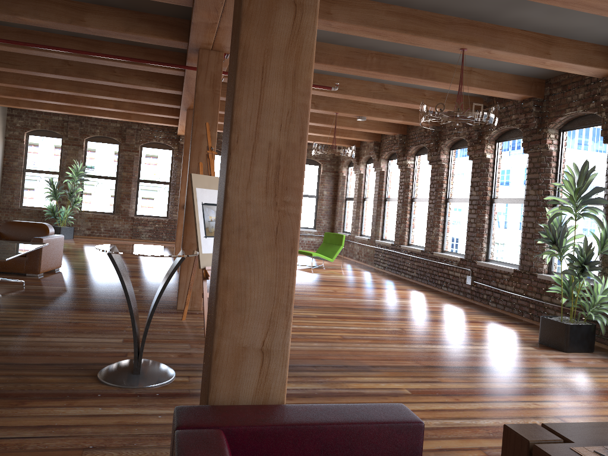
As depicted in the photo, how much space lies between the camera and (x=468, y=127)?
588 cm

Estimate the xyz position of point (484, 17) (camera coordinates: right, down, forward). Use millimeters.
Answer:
(1830, -1885, 5325)

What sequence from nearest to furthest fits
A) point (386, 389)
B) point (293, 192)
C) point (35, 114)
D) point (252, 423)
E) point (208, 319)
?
point (252, 423) < point (293, 192) < point (208, 319) < point (386, 389) < point (35, 114)

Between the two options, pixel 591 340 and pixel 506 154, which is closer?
pixel 591 340

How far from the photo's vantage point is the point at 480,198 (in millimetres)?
8753

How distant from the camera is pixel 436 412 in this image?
359cm

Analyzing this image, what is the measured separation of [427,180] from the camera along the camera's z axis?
10989 mm

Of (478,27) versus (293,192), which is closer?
(293,192)

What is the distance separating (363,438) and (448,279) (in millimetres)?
8063

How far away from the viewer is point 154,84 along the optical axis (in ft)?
29.1

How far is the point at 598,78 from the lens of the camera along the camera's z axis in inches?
253

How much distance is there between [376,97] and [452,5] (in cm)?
322

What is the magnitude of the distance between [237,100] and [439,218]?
871cm

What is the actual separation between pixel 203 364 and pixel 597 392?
3.70 meters

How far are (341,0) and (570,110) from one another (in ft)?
12.0

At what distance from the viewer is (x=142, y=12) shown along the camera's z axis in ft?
19.7

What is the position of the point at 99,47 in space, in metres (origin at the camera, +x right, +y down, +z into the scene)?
(-2.83, -2.16, 7.27)

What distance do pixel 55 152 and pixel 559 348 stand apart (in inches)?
525

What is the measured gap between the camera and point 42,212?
14.2m

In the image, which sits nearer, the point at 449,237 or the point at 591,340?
the point at 591,340

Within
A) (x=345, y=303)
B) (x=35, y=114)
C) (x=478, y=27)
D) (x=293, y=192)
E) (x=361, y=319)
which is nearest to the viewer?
(x=293, y=192)

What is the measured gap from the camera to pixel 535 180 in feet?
24.4

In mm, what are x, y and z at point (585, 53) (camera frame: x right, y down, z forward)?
(3088, -1650, 5766)
